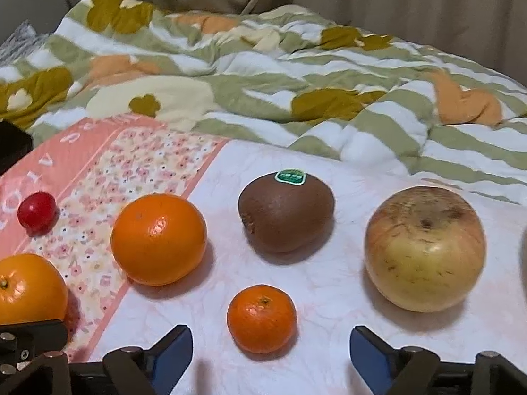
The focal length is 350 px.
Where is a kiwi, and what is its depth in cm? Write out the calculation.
Position in the image: (286, 208)
Opposite edges: (244, 225), (332, 192)
Apparent span = √((332 − 244)² + (225 − 192)²) = 94 px
Physical span ≈ 6.0 cm
Distance from the camera = focal length × physical span ÷ apparent span = 350 × 6.0 ÷ 94 = 22.3 cm
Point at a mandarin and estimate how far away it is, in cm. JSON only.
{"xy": [157, 242], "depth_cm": 18.9}
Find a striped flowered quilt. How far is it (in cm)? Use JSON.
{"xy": [291, 78], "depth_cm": 72.2}
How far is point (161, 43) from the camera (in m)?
0.806
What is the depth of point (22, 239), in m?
0.237
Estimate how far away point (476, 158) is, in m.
0.614
